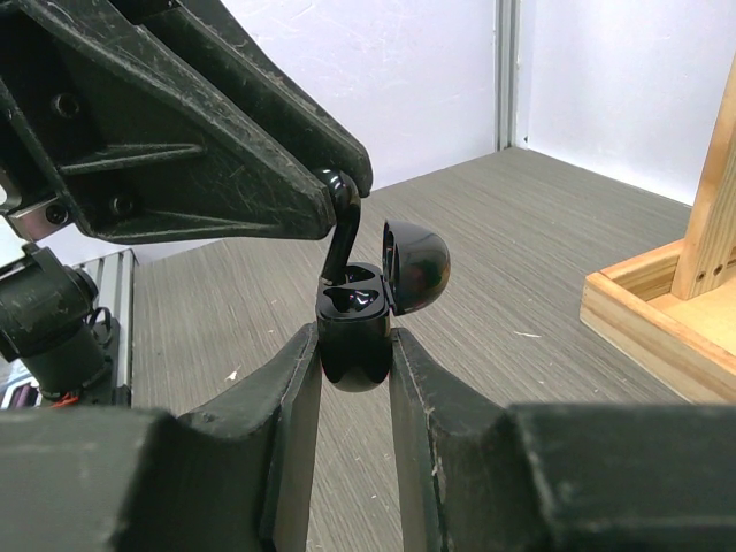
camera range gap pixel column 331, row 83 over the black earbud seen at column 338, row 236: 597 millimeters.
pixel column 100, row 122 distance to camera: 126 millimeters.
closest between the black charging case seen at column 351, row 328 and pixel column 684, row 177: The black charging case seen at column 351, row 328.
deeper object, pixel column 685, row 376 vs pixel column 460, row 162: Pixel column 460, row 162.
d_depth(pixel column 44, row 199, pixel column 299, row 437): 40 millimeters.
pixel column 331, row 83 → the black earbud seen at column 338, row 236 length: 671 millimeters.
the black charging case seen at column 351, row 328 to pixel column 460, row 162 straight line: 761 millimeters.
